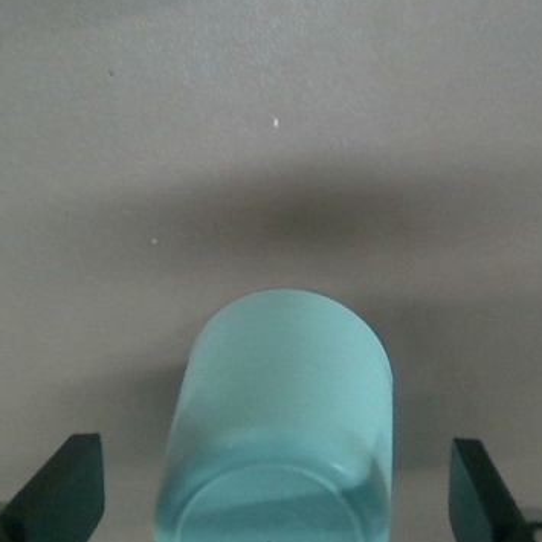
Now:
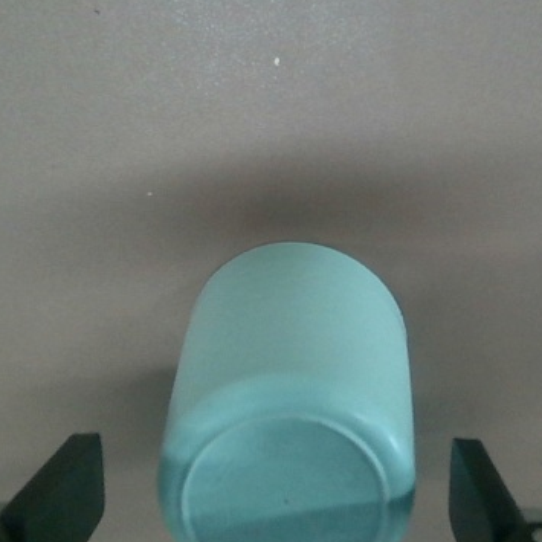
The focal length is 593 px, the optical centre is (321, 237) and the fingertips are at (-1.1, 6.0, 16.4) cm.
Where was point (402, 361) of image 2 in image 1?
[384, 402]
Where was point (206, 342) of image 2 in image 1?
[203, 387]
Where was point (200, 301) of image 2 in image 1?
[201, 340]
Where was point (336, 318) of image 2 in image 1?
[322, 369]
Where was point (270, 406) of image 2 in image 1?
[257, 457]
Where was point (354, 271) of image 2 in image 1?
[342, 318]
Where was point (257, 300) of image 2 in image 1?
[250, 348]
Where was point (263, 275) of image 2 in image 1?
[257, 323]
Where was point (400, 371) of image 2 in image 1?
[382, 414]
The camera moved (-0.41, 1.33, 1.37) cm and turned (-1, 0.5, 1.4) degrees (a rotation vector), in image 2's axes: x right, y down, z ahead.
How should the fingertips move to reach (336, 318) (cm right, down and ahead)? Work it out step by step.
In image 1: (322, 369)
Lens distortion: small
Without the rotation = (322, 369) rotated by (1, -0.5, -1.4) degrees = (320, 358)
Parallax in y = 358 − 318 = 40 px
Pixels from centre = 358 − 237 = 121 px
Depth = (focal length × move down − pixels from centre × move ahead) / parallax = (593 × 1.33 − 121 × 1.37) / 40 = (788.69 − 165.77) / 40 = 622.92 / 40 = 15.6 cm
Right of the camera = (x − centre x) × depth / focal length = (336 − 321) × 15.6 / 593 = 0.4 cm
Down from the camera = (y − centre y) × depth / focal length = (318 − 237) × 15.6 / 593 = 2.1 cm
From the fingertips = (right, down, depth) − fingertips = (0.4, 2.1, 15.6) − (-1.1, 6.0, 16.4) = (1.5, -3.9, -0.8) cm
If I closed now, would that point be between the fingertips? no
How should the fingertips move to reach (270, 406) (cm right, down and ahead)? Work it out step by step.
In image 1: (257, 457)
Lens distortion: small
Without the rotation = (257, 457) rotated by (1, -0.5, -1.4) degrees = (257, 447)
Parallax in y = 447 − 406 = 41 px
Pixels from centre = 447 − 237 = 210 px
Depth = (focal length × move down − pixels from centre × move ahead) / parallax = (593 × 1.33 − 210 × 1.37) / 41 = (788.69 − 287.7) / 41 = 500.99 / 41 = 12.2 cm
Right of the camera = (x − centre x) × depth / focal length = (270 − 321) × 12.2 / 593 = -1.0 cm
Down from the camera = (y − centre y) × depth / focal length = (406 − 237) × 12.2 / 593 = 3.5 cm
From the fingertips = (right, down, depth) − fingertips = (-1.0, 3.5, 12.2) − (-1.1, 6.0, 16.4) = (0.1, -2.5, -4.2) cm
If I closed now, would that point be between the fingertips? no
